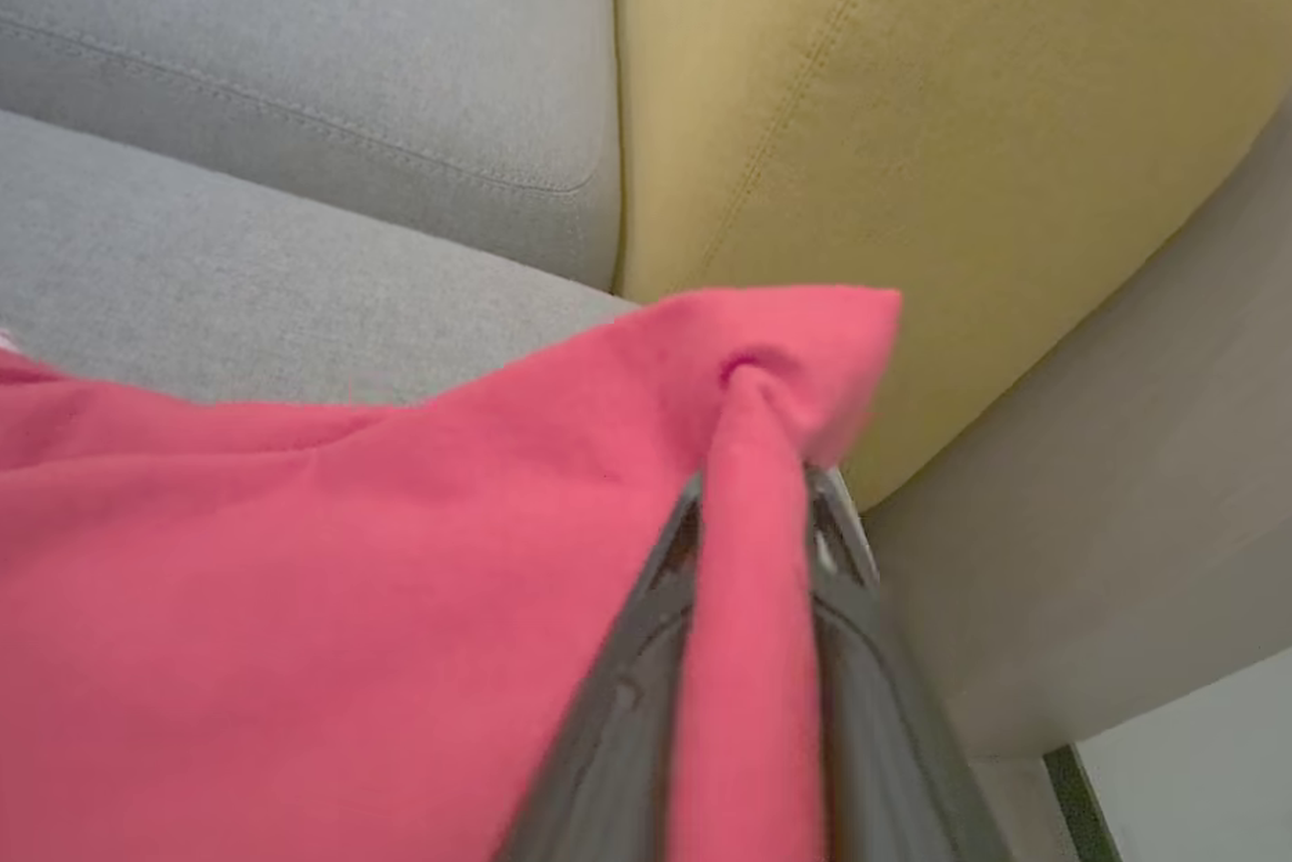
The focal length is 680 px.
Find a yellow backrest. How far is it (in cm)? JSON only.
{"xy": [941, 89], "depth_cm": 34.8}
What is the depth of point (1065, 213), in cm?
41.0
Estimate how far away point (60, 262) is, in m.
0.19
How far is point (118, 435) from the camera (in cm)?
13.5
